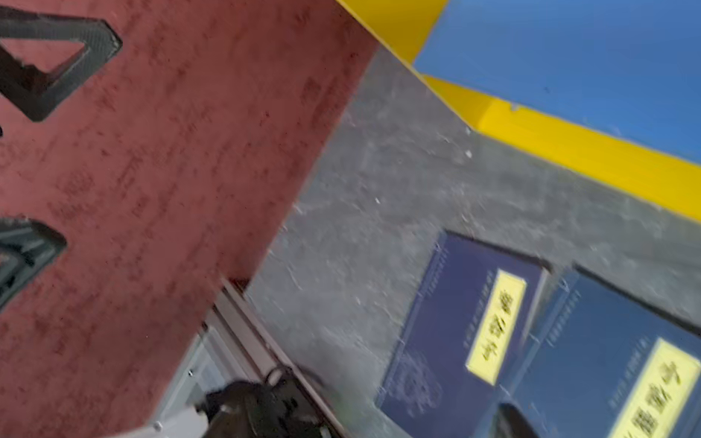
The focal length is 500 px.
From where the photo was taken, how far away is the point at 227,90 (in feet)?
2.297

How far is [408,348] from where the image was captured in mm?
539

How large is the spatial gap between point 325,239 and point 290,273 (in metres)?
0.070

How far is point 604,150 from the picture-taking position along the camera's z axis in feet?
1.517

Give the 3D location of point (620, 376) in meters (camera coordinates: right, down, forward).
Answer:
(0.212, 0.113, 0.405)

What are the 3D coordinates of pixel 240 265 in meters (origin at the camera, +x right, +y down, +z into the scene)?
(-0.177, 0.065, 0.827)

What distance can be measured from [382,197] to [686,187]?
0.333 m

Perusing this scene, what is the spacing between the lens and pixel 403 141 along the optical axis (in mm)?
654

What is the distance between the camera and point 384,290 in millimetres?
597

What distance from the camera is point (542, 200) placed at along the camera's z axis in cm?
49.9

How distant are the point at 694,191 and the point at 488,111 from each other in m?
0.223

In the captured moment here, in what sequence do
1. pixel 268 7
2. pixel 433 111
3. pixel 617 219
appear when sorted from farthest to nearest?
pixel 268 7, pixel 433 111, pixel 617 219

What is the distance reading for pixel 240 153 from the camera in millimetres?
750

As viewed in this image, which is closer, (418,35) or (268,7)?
(418,35)

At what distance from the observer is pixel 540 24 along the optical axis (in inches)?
15.36

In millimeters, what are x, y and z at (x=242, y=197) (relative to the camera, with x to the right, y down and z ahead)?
(-166, -36, 780)

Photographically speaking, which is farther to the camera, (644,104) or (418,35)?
(418,35)

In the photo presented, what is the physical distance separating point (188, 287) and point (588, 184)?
581 mm

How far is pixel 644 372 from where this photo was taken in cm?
39.6

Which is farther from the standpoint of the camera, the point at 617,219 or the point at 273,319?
the point at 273,319

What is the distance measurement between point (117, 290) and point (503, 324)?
1.736 ft

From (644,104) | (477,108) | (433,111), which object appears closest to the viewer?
(644,104)

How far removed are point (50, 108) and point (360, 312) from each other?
1.384ft
